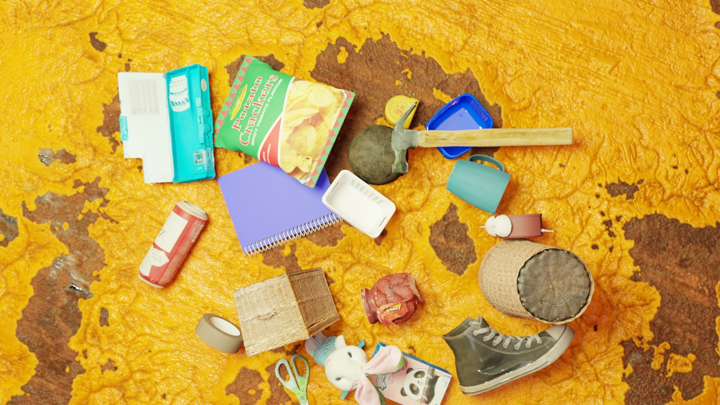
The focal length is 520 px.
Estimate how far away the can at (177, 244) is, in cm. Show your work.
Endpoints: (196, 205), (148, 284)
Physical span ≈ 18.0 cm
Span in pixels = sqrt((196 - 148)^2 + (284 - 205)^2) = 92 px
Depth = focal length * physical span / span in pixels = 520 * 18.0 / 92 = 101.7 cm
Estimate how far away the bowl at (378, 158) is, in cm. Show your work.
Endpoints: (375, 124), (375, 184)
Physical span ≈ 11.7 cm
Span in pixels = 184 - 124 = 60 px
Depth = focal length * physical span / span in pixels = 520 * 11.7 / 60 = 101.4 cm
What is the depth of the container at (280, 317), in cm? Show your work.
Endpoints: (240, 325), (332, 296)
Physical span ≈ 17.5 cm
Span in pixels = sqrt((332 - 240)^2 + (325 - 296)^2) = 96 px
Depth = focal length * physical span / span in pixels = 520 * 17.5 / 96 = 94.8 cm
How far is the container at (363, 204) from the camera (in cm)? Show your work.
Endpoints: (330, 184), (386, 224)
Physical span ≈ 13.3 cm
Span in pixels = sqrt((386 - 330)^2 + (224 - 184)^2) = 69 px
Depth = focal length * physical span / span in pixels = 520 * 13.3 / 69 = 100.2 cm
